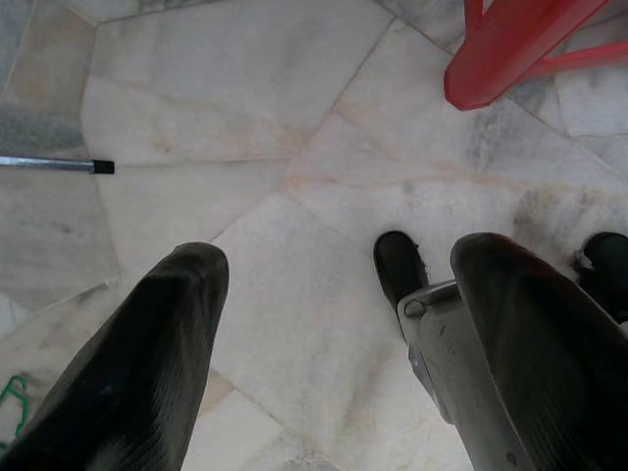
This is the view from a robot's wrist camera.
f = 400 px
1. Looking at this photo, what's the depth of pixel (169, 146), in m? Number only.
0.664
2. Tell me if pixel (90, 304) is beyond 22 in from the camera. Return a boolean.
True
